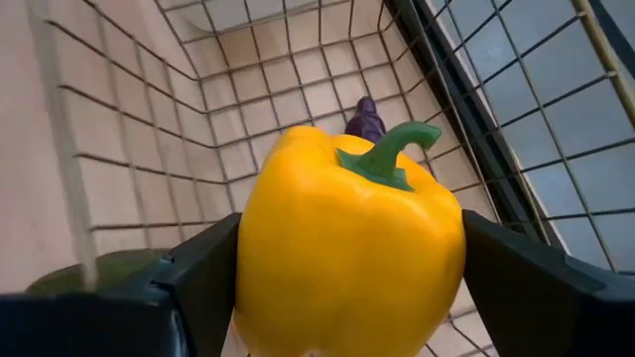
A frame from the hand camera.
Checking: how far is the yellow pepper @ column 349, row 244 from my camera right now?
Depth: 3.0 in.

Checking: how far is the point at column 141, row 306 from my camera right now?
Depth: 2.1 in.

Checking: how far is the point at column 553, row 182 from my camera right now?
Depth: 9.6 in.

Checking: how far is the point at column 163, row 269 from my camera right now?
Depth: 2.7 in.

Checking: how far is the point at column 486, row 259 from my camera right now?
Depth: 3.4 in.

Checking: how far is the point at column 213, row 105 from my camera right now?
Depth: 10.1 in.

